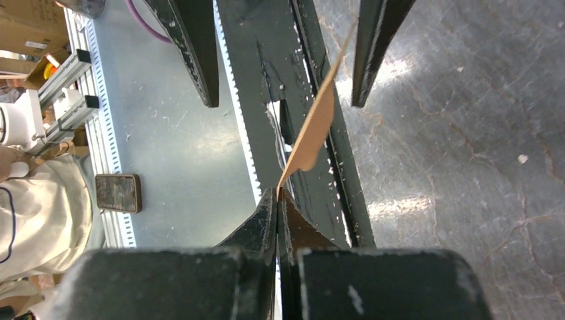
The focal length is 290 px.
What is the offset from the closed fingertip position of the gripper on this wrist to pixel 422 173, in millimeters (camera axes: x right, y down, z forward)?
(149, -4, 148)

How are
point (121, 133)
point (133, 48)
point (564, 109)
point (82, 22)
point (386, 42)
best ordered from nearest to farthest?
point (386, 42) → point (564, 109) → point (133, 48) → point (121, 133) → point (82, 22)

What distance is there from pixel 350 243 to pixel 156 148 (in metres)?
0.394

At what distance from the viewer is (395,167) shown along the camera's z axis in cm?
31.2

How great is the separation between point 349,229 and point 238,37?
0.304m

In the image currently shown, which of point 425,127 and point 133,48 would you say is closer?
point 425,127

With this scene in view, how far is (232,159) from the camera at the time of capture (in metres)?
0.438

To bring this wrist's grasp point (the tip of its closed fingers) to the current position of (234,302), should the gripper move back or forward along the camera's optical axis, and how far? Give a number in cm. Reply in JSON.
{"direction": "back", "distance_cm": 11.3}

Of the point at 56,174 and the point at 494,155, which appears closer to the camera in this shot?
the point at 494,155

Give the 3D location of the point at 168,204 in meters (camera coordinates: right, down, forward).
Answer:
(-0.210, 0.081, 0.532)

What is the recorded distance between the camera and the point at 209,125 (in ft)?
1.509

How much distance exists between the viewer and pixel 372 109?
0.321 m

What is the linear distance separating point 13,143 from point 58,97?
16.6cm

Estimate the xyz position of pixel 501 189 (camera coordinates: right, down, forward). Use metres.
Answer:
(0.203, 0.027, 0.262)

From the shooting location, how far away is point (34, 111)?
0.772 meters

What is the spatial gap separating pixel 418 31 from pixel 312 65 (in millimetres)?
124

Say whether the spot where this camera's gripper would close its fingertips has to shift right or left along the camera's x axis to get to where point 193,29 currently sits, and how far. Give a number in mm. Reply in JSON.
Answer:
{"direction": "left", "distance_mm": 37}

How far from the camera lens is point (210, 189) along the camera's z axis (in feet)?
1.530

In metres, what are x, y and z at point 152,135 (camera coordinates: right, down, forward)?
(-0.245, -0.048, 0.544)

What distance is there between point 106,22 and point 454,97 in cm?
68.0

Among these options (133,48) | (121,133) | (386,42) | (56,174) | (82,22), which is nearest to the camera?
(386,42)

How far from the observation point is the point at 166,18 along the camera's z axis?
11.4 cm

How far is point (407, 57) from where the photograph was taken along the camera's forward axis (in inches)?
11.74

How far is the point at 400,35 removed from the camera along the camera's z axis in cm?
30.0

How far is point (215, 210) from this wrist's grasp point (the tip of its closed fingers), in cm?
33.7

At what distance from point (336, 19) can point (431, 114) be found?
0.156 meters

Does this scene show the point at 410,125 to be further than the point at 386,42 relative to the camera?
Yes
